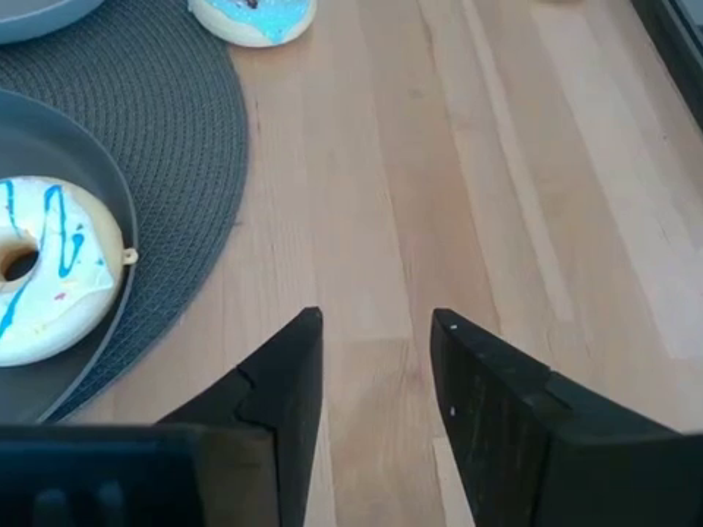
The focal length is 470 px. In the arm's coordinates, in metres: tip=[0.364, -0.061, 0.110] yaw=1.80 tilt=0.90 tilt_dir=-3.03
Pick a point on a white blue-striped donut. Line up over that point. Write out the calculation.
White blue-striped donut: pixel (3, 267)
Going straight down, the gripper lands at: (313, 436)
Gap right in the image ≈ -0.137 m
Gap up in the image ≈ 0.060 m
Image right, in the arm's axes = (cos(yaw), sin(yaw)) = (cos(1.80), sin(1.80)) = (-0.227, 0.974)
Image up, in the arm's axes = (-sin(yaw), cos(yaw)) = (-0.974, -0.227)
Move = gap right · image right + gap up · image up = -0.137 · (-0.227, 0.974) + 0.060 · (-0.974, -0.227) = (-0.027, -0.147) m
New position = tip + move = (0.364, -0.061) + (-0.027, -0.147) = (0.337, -0.208) m
Distance to move = √((-0.027)² + (-0.147)²) = 0.149 m
Lined up before the move (within 0.02 m)? 0.149 ≥ 0.02, so no
